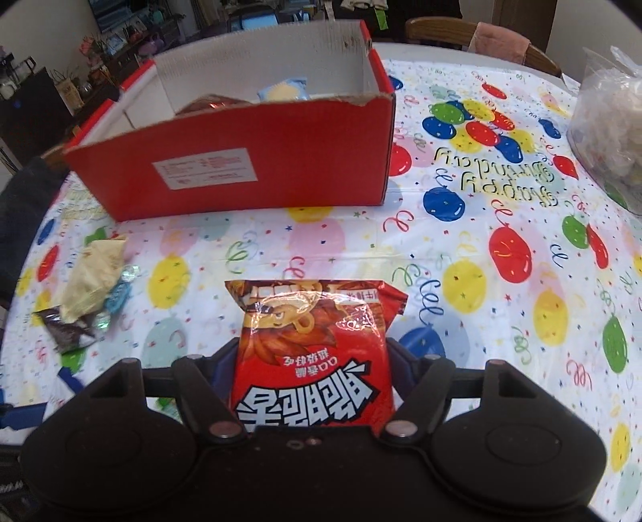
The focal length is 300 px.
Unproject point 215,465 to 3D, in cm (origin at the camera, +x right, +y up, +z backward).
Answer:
(-1.9, -3.6, -4.5)

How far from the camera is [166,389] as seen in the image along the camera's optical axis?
8.2cm

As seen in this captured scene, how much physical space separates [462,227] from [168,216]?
0.884 feet

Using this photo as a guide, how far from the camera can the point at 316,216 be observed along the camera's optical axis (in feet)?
0.81

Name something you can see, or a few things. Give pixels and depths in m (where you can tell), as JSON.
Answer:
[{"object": "red cardboard box", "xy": [241, 173], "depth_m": 0.213}, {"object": "brown packet", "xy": [209, 102], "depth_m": 0.274}, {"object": "clear plastic bag", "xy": [610, 133]}, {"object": "pale blue packet", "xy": [283, 90], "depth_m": 0.267}, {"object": "red snack bag", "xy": [313, 341], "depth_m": 0.125}]

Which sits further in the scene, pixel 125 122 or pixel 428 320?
pixel 125 122

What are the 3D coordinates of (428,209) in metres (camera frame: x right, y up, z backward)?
(0.096, 0.055, -0.238)

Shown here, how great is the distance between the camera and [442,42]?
1.865ft

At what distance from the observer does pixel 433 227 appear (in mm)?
229

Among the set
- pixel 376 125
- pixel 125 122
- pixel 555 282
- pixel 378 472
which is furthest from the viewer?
pixel 125 122

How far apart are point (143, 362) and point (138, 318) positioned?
0.04 m

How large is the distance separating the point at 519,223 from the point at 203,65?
1.336 feet

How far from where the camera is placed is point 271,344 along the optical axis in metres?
0.12

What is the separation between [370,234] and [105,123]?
0.29m

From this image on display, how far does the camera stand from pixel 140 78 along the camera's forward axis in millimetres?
263

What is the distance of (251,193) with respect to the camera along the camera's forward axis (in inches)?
9.25

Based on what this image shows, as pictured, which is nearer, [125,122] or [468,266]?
[468,266]

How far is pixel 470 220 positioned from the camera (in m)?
0.23
